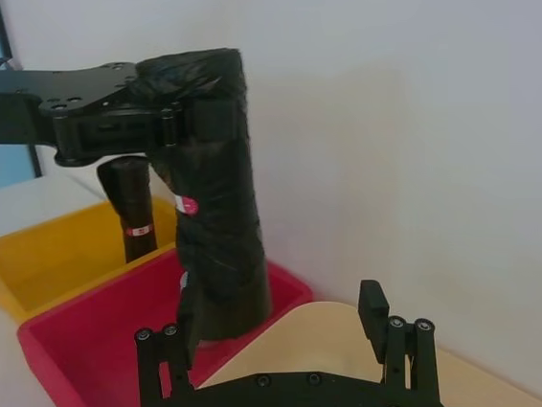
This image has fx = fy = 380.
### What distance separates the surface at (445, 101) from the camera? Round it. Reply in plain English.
It's 27 cm away.

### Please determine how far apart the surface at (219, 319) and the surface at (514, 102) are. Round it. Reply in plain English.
Estimated: 23 cm.

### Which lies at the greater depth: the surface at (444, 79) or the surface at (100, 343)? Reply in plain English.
The surface at (100, 343) is further away.

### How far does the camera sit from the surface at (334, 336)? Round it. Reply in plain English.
38 cm from the camera.

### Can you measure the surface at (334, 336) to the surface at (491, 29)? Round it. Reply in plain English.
I get 29 cm.

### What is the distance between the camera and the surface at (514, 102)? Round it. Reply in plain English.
24 cm from the camera.

